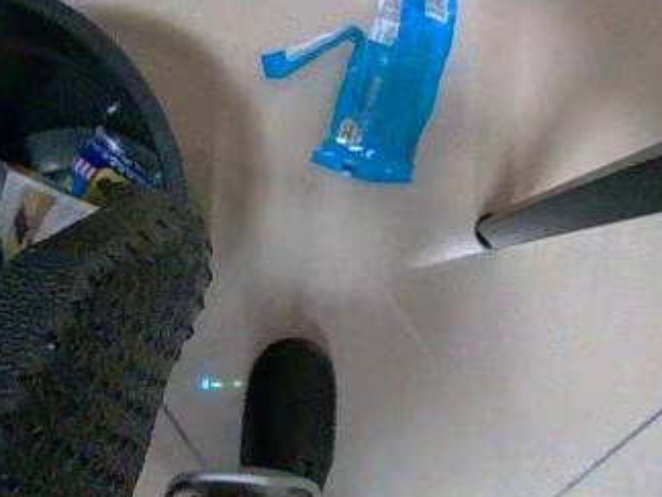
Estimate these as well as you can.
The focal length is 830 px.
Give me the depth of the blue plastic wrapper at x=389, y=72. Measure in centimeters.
63.3 cm.

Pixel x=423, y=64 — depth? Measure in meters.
0.638 m.

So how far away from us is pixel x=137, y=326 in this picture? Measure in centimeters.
8.6 cm.

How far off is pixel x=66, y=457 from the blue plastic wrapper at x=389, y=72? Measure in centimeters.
58.6 cm.

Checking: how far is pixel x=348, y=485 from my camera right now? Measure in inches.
25.2 in.

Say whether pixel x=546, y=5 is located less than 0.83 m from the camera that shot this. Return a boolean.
True

